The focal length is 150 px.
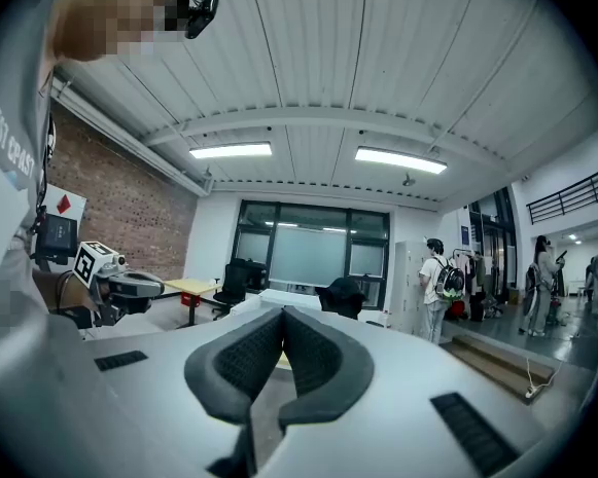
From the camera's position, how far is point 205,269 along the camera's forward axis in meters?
3.323

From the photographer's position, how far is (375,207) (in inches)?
135.21

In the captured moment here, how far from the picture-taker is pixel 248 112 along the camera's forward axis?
1458 millimetres

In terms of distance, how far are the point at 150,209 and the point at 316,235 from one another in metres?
3.612

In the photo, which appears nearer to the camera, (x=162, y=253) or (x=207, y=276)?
(x=162, y=253)

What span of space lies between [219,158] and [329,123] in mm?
2180

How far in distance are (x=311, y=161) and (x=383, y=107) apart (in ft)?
4.727

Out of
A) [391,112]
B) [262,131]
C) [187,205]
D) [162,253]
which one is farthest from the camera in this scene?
[187,205]

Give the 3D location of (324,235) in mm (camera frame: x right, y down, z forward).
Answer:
(608, -71, 3681)

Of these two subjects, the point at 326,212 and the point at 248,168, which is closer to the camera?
the point at 248,168

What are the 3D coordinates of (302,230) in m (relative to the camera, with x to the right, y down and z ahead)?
(0.074, -0.196, 3.725)

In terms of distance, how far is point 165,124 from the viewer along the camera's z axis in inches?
59.74

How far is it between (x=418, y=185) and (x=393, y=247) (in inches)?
54.61

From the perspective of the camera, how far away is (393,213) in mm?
3340

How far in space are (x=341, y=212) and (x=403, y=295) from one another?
226.8 centimetres

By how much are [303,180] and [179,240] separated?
322.1 centimetres

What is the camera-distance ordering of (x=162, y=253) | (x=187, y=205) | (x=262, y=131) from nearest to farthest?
(x=262, y=131) → (x=162, y=253) → (x=187, y=205)

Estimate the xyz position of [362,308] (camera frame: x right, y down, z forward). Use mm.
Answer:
(1479, 1605, 3361)

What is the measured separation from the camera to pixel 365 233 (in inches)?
143.57

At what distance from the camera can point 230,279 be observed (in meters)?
3.020

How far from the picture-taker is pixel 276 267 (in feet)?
11.878

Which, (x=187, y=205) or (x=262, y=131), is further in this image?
(x=187, y=205)

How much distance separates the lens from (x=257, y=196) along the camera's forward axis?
11.920ft
